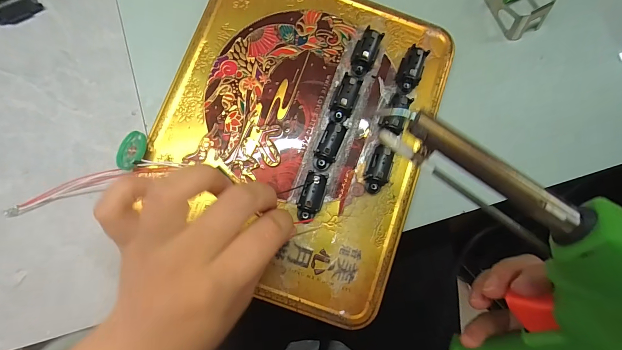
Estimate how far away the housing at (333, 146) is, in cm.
21.8
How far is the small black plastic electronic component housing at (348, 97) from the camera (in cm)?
22.3
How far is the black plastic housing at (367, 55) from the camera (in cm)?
23.0
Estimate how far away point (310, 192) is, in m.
0.207
